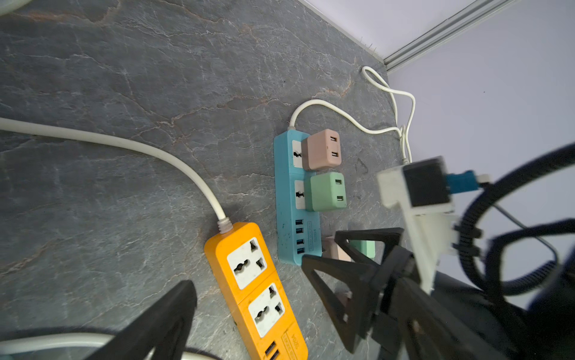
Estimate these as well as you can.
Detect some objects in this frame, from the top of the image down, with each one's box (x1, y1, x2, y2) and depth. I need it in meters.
- blue power strip: [274, 130, 322, 265], 0.250 m
- green USB charger: [304, 172, 347, 212], 0.234 m
- orange power strip: [204, 223, 308, 360], 0.195 m

